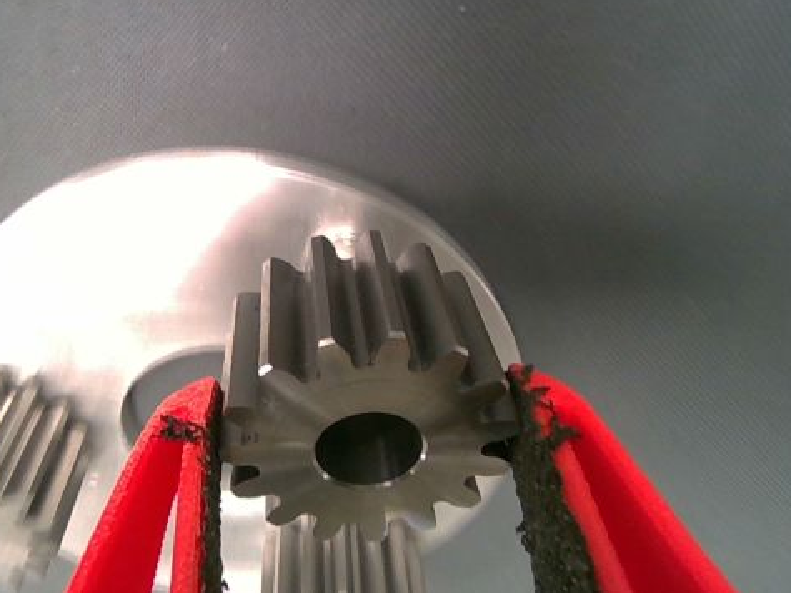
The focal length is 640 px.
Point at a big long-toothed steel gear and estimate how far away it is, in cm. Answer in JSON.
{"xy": [365, 400], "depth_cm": 8.3}
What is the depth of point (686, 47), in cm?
11.4
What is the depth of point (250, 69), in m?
0.115
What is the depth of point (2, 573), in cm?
13.1
